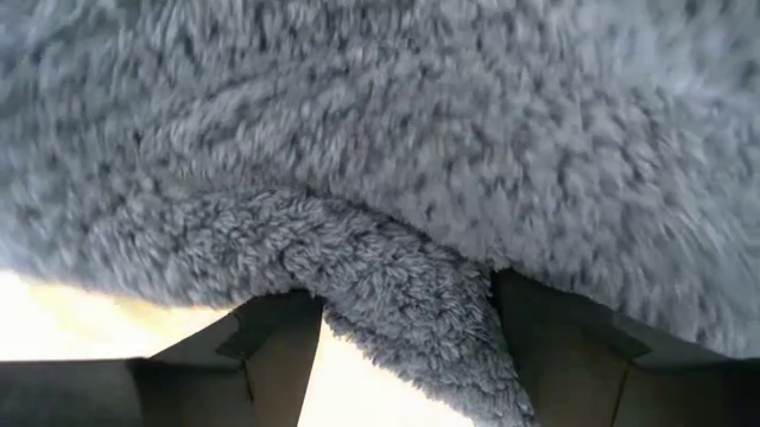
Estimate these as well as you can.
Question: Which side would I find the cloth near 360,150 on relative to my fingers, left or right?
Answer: Left, that's it.

